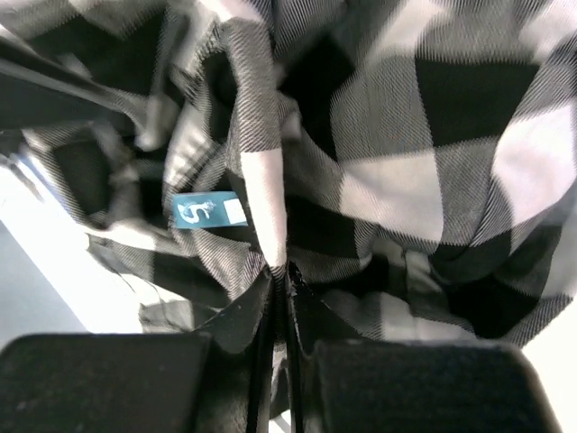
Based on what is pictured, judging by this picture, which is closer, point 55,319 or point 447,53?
point 447,53

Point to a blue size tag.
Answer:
[207,210]

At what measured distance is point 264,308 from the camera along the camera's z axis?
95 mm

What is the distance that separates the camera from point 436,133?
13.3 centimetres

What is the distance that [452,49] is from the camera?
0.131 m

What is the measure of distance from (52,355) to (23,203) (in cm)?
36.7

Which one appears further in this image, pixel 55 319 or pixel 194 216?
pixel 55 319

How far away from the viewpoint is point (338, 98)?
153 millimetres

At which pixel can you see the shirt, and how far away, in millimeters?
(451, 135), 131 millimeters

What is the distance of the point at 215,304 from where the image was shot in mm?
177

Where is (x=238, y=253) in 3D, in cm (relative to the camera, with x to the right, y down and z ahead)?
(-2.2, 1.5, 15.8)

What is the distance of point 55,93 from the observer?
0.286 ft

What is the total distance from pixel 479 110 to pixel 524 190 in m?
0.035

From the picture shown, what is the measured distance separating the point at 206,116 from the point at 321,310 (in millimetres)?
103

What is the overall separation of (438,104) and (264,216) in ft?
0.254

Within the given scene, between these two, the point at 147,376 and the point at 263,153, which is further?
the point at 263,153

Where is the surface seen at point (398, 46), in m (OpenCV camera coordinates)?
(0.045, -0.071, 0.143)

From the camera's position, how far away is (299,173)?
150mm

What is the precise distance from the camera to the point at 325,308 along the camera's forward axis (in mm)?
96
